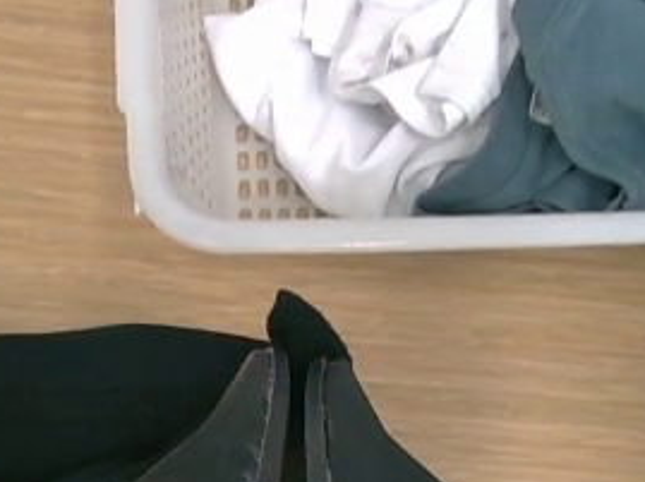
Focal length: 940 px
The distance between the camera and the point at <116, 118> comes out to 492 mm.
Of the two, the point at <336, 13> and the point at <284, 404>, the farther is the point at <336, 13>.
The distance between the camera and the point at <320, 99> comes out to 472 mm.
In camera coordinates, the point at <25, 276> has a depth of 456 mm.
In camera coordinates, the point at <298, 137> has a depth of 462 mm.
